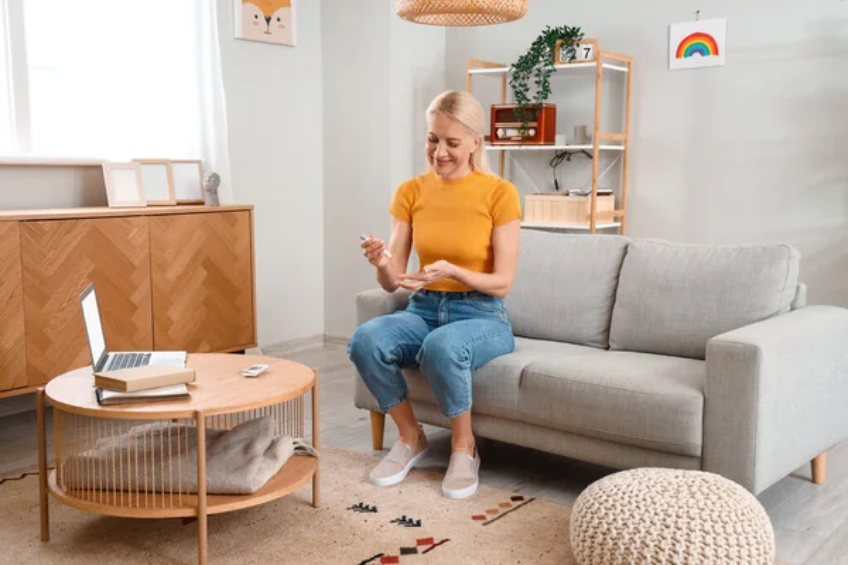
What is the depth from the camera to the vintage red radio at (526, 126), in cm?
464.8
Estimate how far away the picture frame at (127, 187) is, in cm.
398.4
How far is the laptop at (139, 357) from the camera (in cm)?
256.8
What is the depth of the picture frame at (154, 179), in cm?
417.2
